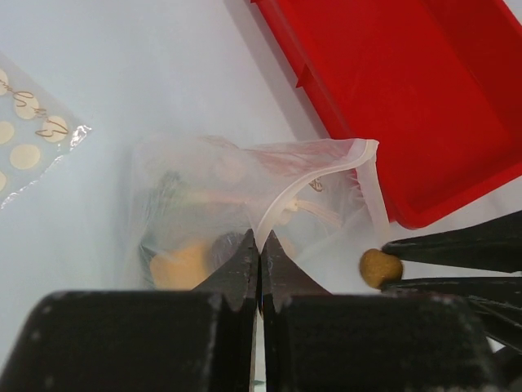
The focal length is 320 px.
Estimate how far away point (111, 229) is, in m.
0.34
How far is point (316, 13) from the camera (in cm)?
45.9
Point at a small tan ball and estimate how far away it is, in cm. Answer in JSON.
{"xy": [380, 267], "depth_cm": 16.2}
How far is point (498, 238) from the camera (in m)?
0.14
